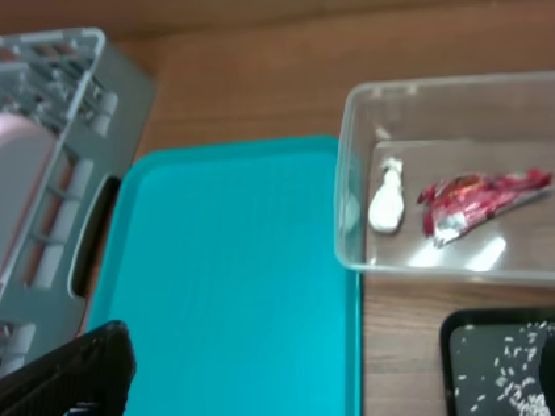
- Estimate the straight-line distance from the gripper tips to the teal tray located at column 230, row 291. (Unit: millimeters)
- 393 mm
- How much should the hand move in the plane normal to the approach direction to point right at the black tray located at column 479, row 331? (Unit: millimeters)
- right: 134 mm and down: 214 mm
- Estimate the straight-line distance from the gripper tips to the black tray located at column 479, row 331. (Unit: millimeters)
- 346 mm
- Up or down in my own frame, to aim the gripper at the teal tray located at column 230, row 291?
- down
